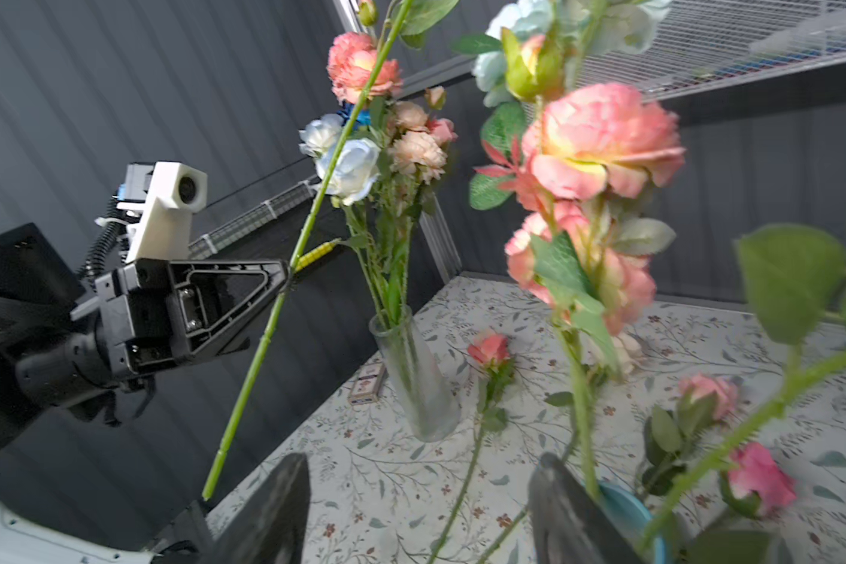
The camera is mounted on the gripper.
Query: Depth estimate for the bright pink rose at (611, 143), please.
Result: 7.2 in
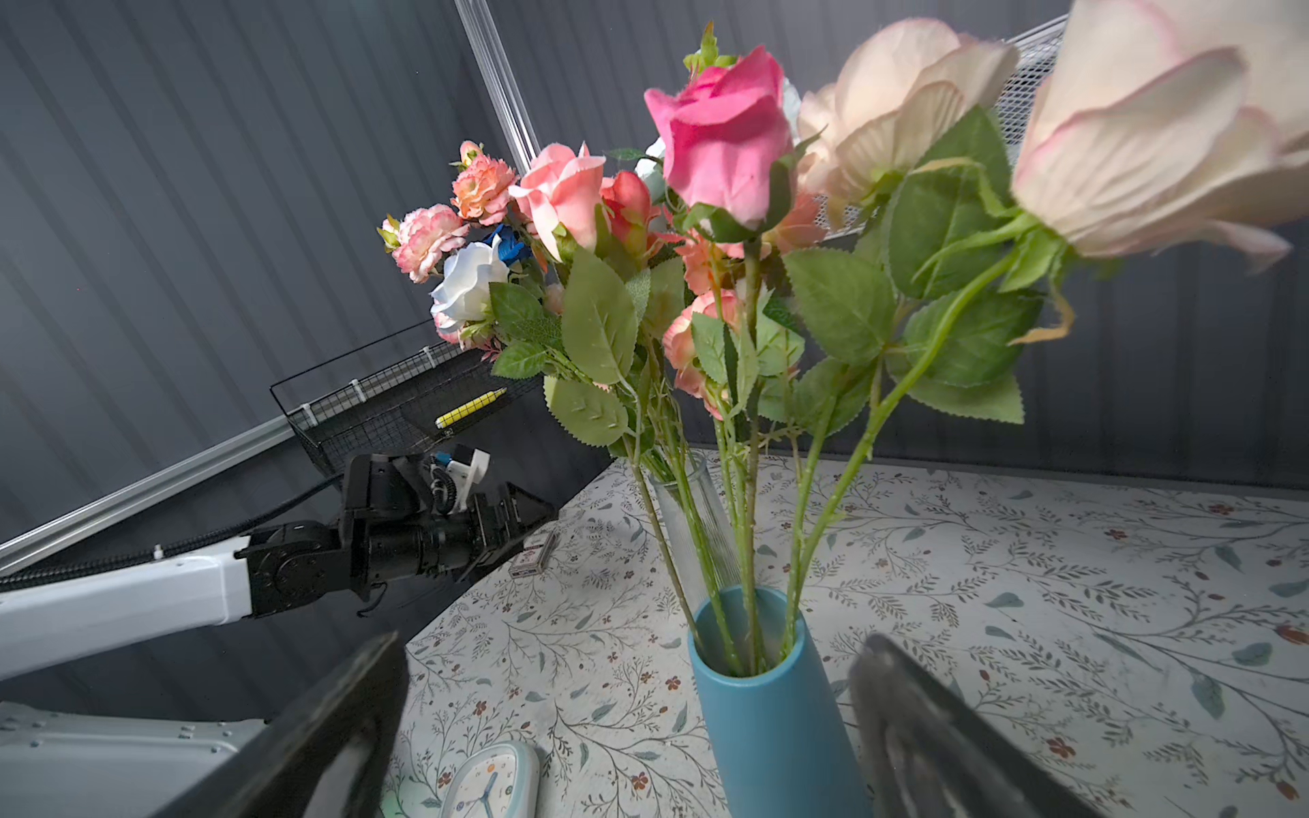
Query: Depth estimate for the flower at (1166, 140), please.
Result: 4.2 in
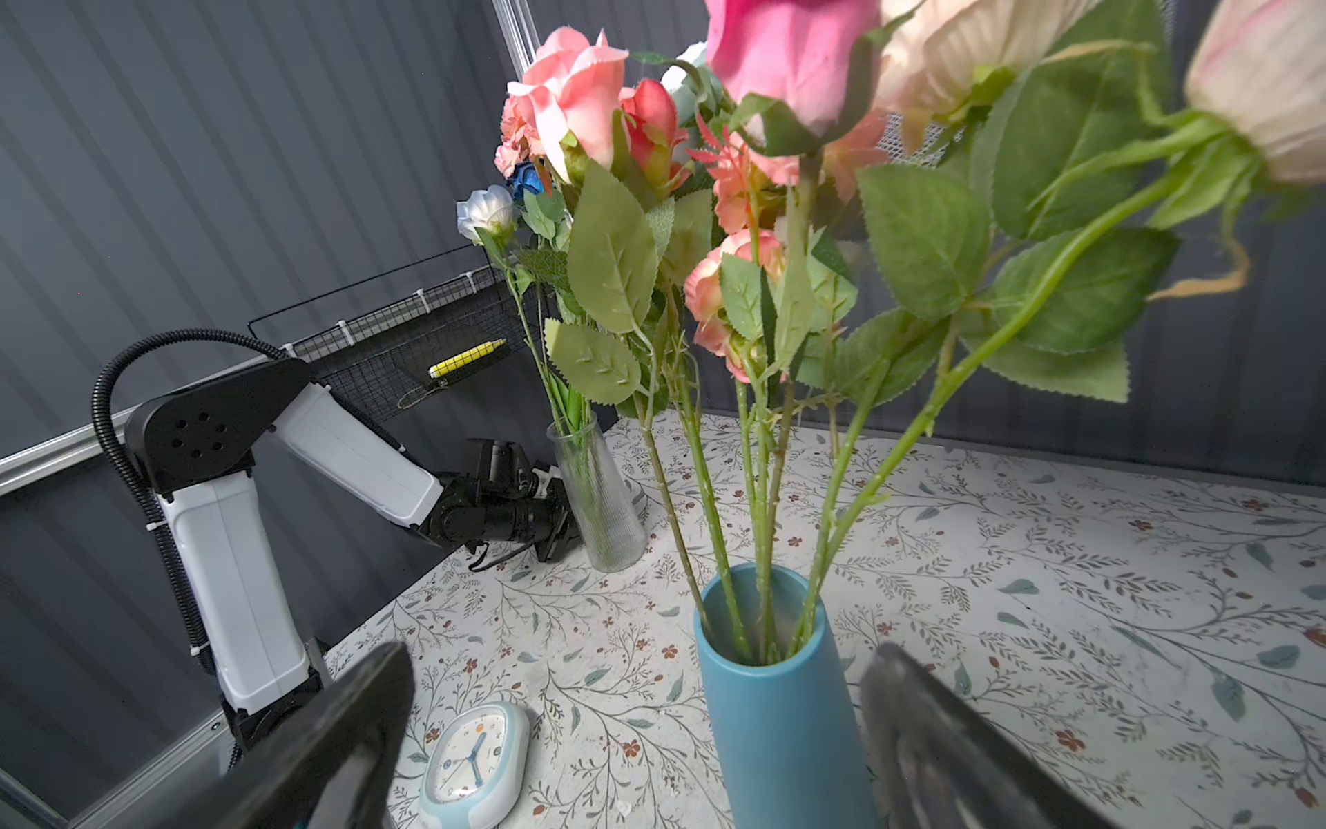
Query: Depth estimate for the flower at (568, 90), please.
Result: 7.7 in
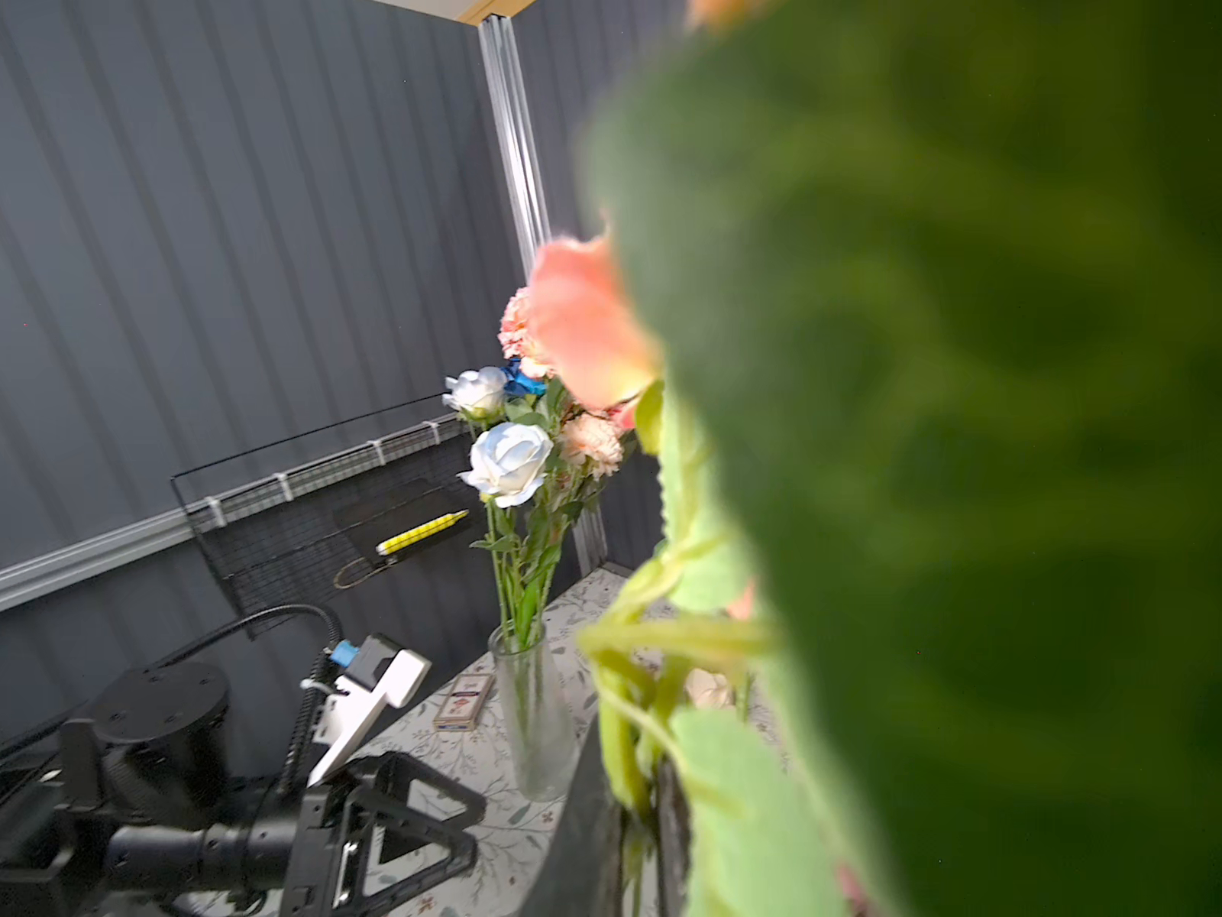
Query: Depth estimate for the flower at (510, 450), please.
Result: 17.7 in
